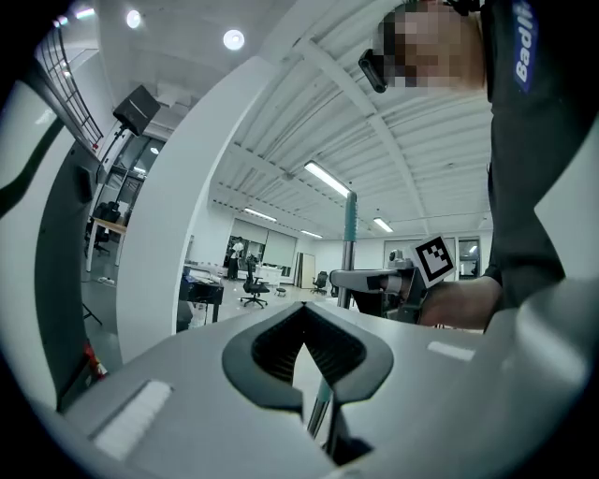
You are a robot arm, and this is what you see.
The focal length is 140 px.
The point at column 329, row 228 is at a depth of 5.3 metres.
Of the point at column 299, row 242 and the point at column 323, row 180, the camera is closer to the point at column 323, row 180.
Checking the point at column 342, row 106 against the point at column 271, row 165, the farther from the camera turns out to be the point at column 271, row 165.
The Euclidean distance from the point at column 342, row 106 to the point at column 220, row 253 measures 5.6 metres.
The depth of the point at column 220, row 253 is 5.0 metres.
